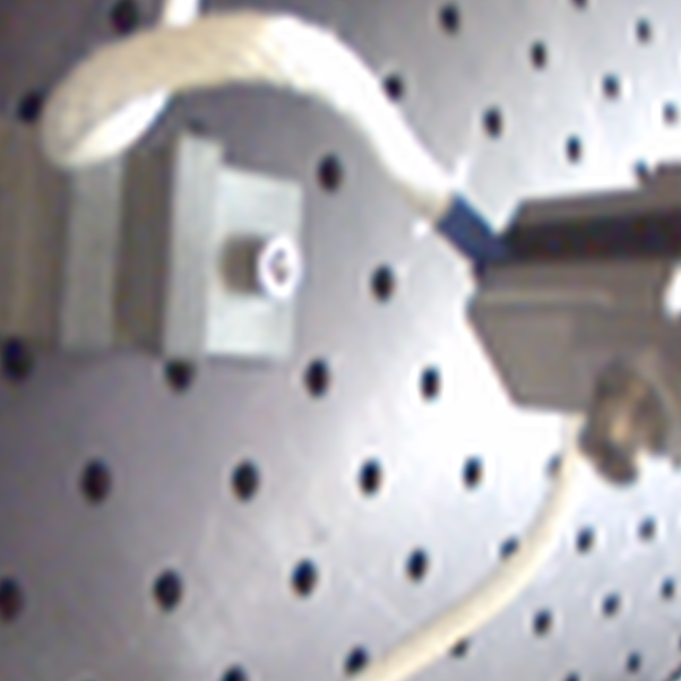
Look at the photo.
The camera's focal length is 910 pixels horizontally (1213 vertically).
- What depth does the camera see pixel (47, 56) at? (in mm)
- Estimated at 161 mm.
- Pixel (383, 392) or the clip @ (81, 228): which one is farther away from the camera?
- pixel (383, 392)
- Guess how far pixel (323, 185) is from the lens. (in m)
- That's 0.219 m.
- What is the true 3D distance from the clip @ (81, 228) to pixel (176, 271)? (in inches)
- Close to 0.7 in.
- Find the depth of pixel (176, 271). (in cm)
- Depth: 15.0 cm.
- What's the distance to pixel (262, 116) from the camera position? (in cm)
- Pixel (262, 116) sits about 19.1 cm away.
